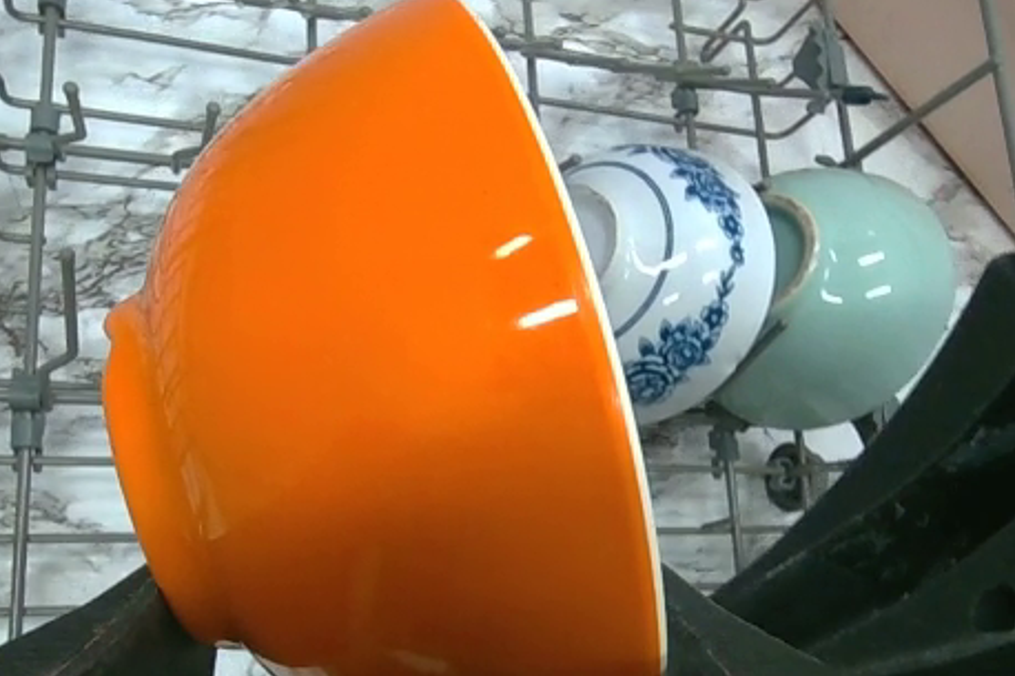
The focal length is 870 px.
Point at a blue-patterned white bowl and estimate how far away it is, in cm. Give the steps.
Pixel: (677, 231)
Edges: (651, 148), (721, 384)
Size in the image = √((721 − 651)² + (384 − 148)²) = 246 px
True size ≈ 9.1 cm
Depth = focal length × true size ÷ size in the image = 870 × 9.1 ÷ 246 = 32.2 cm
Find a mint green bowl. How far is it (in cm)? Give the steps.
Pixel: (863, 302)
Edges: (817, 426), (872, 175)
Size in the image = √((872 − 817)² + (426 − 175)²) = 257 px
True size ≈ 10.4 cm
Depth = focal length × true size ÷ size in the image = 870 × 10.4 ÷ 257 = 35.2 cm
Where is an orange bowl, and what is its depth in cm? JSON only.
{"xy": [375, 448], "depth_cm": 9.0}
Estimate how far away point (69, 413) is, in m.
0.36
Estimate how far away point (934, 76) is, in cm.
53.0
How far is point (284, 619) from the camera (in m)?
0.10
